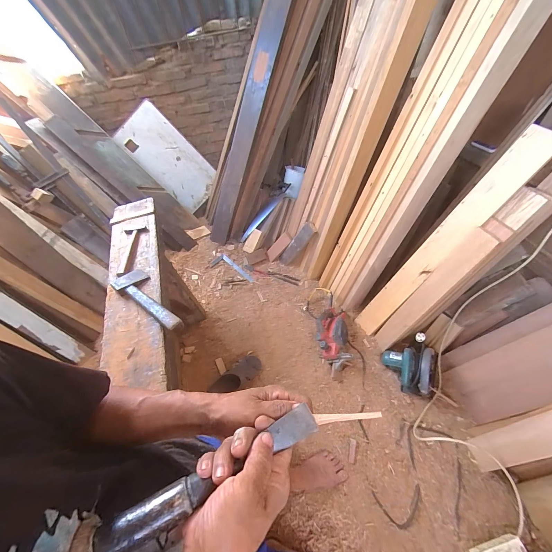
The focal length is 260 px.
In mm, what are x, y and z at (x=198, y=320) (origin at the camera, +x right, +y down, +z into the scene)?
(-410, 239, 1393)

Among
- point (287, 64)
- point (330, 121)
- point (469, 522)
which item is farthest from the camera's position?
point (287, 64)

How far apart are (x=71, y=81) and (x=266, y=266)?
128.9cm

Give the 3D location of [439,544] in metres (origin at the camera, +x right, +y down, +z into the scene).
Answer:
(0.545, 0.893, 0.871)

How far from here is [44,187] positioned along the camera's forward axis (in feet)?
3.72

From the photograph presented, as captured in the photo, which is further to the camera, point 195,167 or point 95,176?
point 195,167

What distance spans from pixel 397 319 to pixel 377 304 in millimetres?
114

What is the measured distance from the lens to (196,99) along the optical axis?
147.4cm

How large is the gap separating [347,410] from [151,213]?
3.945ft

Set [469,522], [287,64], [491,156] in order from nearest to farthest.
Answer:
[469,522] → [491,156] → [287,64]

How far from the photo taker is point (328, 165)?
4.283 feet

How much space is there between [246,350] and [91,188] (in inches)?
43.66

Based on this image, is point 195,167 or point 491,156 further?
point 195,167

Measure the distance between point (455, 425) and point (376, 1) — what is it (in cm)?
170.7

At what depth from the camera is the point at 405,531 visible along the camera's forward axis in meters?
0.89

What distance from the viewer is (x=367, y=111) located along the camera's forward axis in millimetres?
1061

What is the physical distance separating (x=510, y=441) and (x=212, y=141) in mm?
2035

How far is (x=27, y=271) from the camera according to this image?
1008 millimetres

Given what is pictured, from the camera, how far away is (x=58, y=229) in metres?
1.22

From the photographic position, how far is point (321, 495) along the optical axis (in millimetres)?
981

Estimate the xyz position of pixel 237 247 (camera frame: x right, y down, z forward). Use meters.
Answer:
(-0.256, -0.189, 1.734)

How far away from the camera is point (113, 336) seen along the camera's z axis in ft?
2.52

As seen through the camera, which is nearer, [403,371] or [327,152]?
[403,371]
